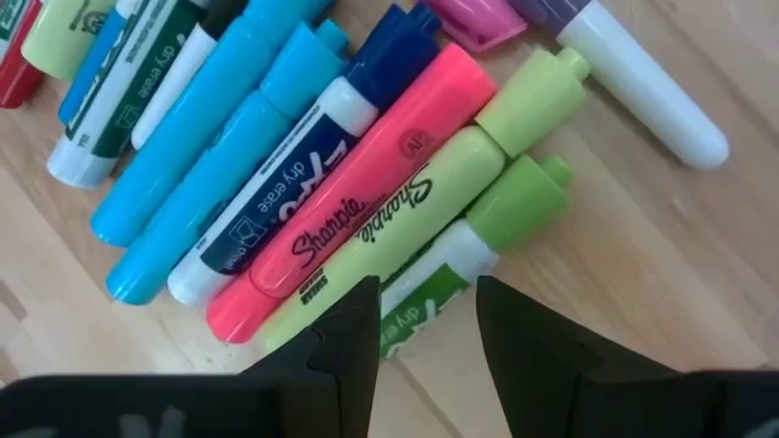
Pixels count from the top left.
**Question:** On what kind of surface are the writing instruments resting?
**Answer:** They are resting on a light-coloured surface with a wood-grain appearance.

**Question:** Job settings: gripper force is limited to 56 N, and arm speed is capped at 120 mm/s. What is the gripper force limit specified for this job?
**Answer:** 56 N

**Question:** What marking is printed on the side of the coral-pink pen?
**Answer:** It bears the word "Sharpie" in dark script lettering.

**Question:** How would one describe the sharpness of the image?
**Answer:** The image is slightly soft, although the larger printed lettering remains legible.

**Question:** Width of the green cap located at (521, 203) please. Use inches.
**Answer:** 0.7 inches

